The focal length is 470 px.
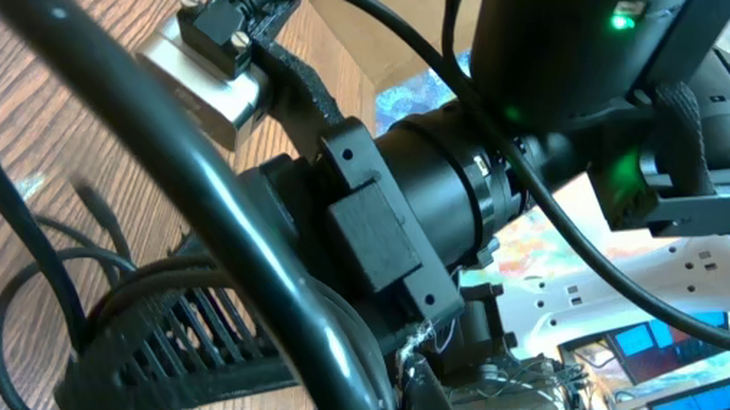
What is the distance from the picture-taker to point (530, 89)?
150 mm

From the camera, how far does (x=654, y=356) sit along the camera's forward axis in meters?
1.529

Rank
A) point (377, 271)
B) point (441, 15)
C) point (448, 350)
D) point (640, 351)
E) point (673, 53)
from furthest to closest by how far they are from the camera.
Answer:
1. point (640, 351)
2. point (441, 15)
3. point (448, 350)
4. point (673, 53)
5. point (377, 271)

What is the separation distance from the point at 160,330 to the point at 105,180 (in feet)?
0.784

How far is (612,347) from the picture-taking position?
1.456 metres

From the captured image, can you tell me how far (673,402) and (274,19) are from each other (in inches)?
91.15

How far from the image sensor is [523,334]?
393mm

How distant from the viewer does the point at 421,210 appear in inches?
6.12

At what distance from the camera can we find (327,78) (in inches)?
28.15

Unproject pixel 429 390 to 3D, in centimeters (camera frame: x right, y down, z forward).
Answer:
(1.0, 2.9, 7.3)

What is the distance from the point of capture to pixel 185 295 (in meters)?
0.134

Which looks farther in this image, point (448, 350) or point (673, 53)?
point (448, 350)

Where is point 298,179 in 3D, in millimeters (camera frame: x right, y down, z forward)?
(-19, -8, 139)

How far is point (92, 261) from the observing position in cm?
30.2

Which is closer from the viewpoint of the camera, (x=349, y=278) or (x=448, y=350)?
(x=349, y=278)

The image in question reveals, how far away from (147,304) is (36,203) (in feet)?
0.674

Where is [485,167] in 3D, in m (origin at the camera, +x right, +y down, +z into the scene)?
(0.043, -0.013, 0.165)

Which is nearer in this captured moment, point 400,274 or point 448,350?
point 400,274

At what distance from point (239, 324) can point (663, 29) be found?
0.153m

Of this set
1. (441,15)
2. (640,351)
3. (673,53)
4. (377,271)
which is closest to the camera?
(377,271)

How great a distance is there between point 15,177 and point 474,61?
0.885ft

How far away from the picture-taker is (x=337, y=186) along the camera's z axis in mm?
131

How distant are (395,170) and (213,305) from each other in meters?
0.071
